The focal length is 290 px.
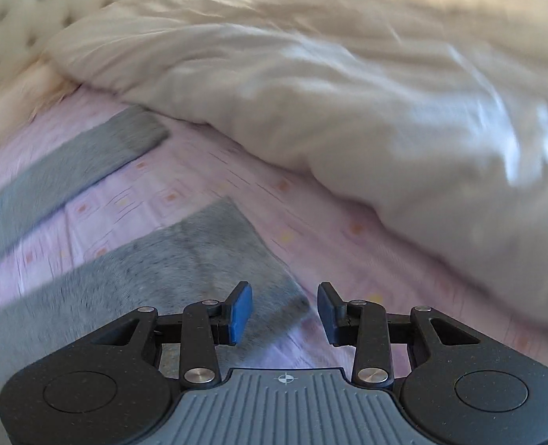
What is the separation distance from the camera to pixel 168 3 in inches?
23.65

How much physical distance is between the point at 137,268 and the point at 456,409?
0.728ft

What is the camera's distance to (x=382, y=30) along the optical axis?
14.40 inches

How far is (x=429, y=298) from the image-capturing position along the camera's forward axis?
7.49 inches

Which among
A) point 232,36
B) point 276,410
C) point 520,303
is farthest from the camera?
point 232,36

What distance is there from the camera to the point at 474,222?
0.560ft

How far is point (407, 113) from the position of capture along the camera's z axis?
20.3 cm

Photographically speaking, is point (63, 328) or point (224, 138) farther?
point (224, 138)

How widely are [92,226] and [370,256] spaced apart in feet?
0.845

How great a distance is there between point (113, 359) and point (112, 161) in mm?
321

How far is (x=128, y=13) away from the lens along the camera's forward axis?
55.7cm

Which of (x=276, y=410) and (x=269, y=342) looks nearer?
(x=276, y=410)

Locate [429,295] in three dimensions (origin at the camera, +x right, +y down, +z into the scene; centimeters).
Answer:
(11.4, 5.4, 19.2)

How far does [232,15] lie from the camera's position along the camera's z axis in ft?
1.774

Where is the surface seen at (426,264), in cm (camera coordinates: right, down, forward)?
(12.0, 3.4, 20.9)

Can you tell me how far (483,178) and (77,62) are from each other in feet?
2.384

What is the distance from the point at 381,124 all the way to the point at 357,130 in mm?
20

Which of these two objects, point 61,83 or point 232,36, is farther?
point 61,83

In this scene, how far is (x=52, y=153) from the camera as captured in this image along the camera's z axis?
352 millimetres

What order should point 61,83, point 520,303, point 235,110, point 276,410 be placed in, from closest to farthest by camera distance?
1. point 276,410
2. point 520,303
3. point 235,110
4. point 61,83

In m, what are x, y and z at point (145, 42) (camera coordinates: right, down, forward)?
(-0.219, -0.301, 0.392)

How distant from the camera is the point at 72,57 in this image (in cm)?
47.0

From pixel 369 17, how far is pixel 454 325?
0.511m
